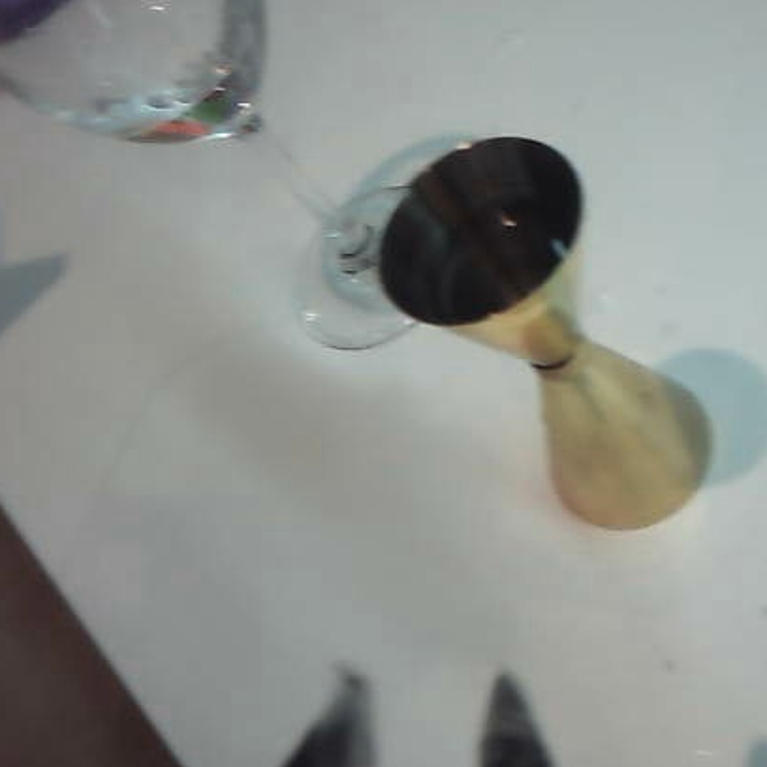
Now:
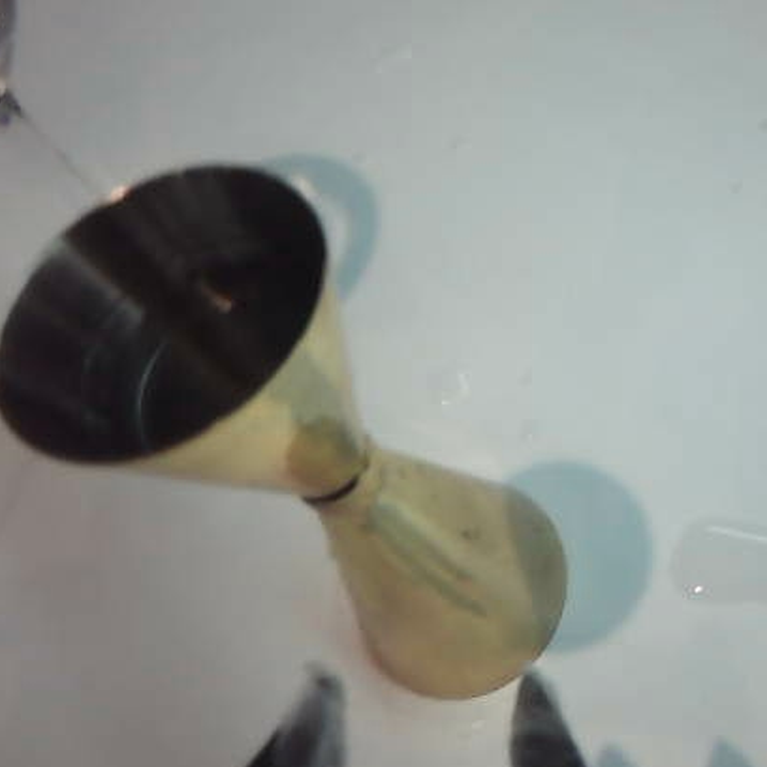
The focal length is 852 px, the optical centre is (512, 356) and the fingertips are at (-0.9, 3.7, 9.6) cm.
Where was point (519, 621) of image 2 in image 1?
[680, 465]
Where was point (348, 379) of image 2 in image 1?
[579, 279]
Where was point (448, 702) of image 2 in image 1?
[625, 531]
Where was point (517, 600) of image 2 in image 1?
[678, 449]
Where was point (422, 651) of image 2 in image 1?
[608, 488]
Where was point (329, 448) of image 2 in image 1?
[560, 328]
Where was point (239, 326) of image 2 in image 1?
[511, 242]
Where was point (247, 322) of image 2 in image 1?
[517, 239]
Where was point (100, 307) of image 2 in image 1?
[430, 228]
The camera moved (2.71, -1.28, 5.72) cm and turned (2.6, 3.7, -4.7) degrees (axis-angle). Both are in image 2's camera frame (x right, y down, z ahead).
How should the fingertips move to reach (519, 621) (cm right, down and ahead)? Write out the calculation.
Match in image 1: (680, 465)
Lens distortion: small
Corrected for the turn = (680, 465) rotated by (-2.6, -3.7, 4.7) degrees = (614, 514)
Parallax in y = 514 - 621 = -107 px
Pixels from centre = 514 - 356 = 158 px
Depth = (focal length · move down - pixels from centre · move ahead) / parallax = (852 · (-1.28) - 158 · 5.72) / (-107) = (-1090.56 - 903.76) / (-107) = -1994.32 / (-107) = 18.6 cm
Right of the camera = (x - centre x) · depth / focal length = (519 - 512) · 18.6 / 852 = 0.2 cm
Down from the camera = (y - centre y) · depth / focal length = (621 - 356) · 18.6 / 852 = 5.8 cm
Offset = (right, down, depth) - fingertips = (0.2, 5.8, 18.6) - (-0.9, 3.7, 9.6) = (1.1, 2.1, 9.0) cm
If I closed now, would that point be between the fingertips? no
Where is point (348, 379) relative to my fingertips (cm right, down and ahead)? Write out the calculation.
Match in image 1: (579, 279)
Lens distortion: small
Corrected for the turn = (579, 279) rotated by (-2.6, -3.7, 4.7) degrees = (528, 321)
Parallax in x = 528 - 348 = 180 px
Pixels from centre = 528 - 512 = 16 px
Depth = (focal length · move right - pixels from centre · move ahead) / parallax = (852 · 2.71 - 16 · 5.72) / 180 = (2308.92 - 91.52) / 180 = 2217.4 / 180 = 12.3 cm
Right of the camera = (x - centre x) · depth / focal length = (348 - 512) · 12.3 / 852 = -2.4 cm
Down from the camera = (y - centre y) · depth / focal length = (379 - 356) · 12.3 / 852 = 0.3 cm
Offset = (right, down, depth) - fingertips = (-2.4, 0.3, 12.3) - (-0.9, 3.7, 9.6) = (-1.5, -3.4, 2.7) cm
If I closed now, would that point be between the fingertips? no
